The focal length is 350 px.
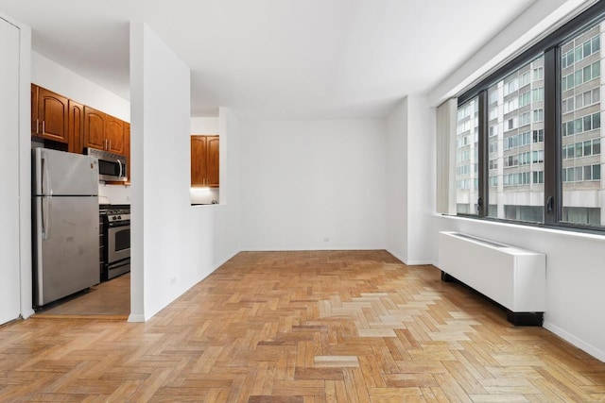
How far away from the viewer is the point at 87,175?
433 centimetres

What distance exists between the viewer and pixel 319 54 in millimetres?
4207

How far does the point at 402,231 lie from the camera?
21.2ft

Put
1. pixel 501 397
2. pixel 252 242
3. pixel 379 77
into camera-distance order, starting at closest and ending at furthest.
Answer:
pixel 501 397 → pixel 379 77 → pixel 252 242

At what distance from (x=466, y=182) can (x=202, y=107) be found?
190 inches

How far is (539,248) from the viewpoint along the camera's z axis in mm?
3227

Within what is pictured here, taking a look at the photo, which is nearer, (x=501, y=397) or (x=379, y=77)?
(x=501, y=397)

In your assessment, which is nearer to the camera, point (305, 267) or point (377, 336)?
point (377, 336)

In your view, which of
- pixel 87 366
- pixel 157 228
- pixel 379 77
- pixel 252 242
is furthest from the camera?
pixel 252 242

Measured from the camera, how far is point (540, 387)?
2.14 metres

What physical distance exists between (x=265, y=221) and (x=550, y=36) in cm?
604

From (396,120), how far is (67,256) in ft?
19.0

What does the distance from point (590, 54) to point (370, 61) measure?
7.40 ft

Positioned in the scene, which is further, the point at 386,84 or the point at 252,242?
the point at 252,242

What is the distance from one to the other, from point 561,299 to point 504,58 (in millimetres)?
2571

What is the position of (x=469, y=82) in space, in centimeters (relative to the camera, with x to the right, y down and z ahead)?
(223, -159, 468)

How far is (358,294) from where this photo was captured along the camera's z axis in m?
4.25

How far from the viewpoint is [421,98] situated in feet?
19.8

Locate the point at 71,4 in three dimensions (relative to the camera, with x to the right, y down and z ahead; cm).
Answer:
(-204, -175, 309)

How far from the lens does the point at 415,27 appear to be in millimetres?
3549

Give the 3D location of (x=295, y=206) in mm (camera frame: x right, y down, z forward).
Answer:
(-162, 108, 8000)

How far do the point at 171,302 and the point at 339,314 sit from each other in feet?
6.32

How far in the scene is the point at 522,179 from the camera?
12.5 feet
